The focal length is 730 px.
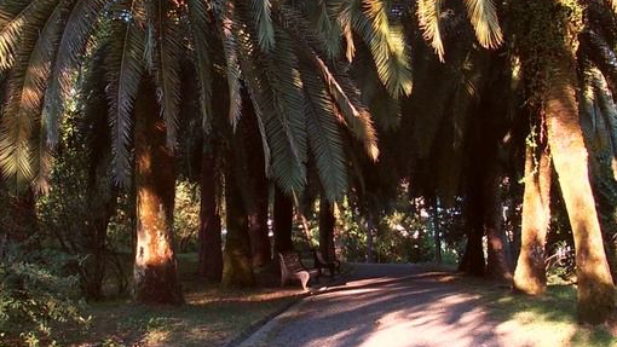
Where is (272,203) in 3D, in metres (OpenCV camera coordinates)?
(-1.03, 0.87, 21.02)

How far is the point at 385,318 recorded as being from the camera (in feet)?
37.7

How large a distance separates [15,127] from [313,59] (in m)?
4.33

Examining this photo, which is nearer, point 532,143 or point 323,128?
point 323,128

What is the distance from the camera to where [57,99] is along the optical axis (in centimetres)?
915

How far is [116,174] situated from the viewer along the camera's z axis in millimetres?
10195

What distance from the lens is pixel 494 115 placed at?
17.0 metres

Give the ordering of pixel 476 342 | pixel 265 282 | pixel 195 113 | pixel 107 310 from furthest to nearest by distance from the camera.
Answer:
pixel 265 282 > pixel 195 113 > pixel 107 310 > pixel 476 342

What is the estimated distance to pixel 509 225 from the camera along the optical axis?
29.6m

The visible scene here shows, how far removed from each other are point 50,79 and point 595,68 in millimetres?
10645

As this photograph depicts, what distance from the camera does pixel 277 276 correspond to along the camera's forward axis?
64.5 ft

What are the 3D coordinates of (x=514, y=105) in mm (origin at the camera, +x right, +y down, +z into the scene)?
(4345, -1430, 15602)

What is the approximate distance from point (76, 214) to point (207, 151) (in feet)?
13.8

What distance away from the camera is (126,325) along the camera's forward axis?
32.7 feet

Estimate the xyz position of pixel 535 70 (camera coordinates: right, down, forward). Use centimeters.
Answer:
(353, -160, 1152)

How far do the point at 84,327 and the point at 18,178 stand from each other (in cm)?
217

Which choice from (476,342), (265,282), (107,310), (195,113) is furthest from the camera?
(265,282)

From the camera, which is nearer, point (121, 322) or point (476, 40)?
point (121, 322)

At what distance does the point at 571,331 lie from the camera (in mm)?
9718

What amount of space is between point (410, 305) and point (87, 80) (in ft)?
25.1

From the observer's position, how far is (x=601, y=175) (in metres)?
21.4

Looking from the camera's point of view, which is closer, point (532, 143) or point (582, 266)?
point (582, 266)

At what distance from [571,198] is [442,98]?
5.08 metres
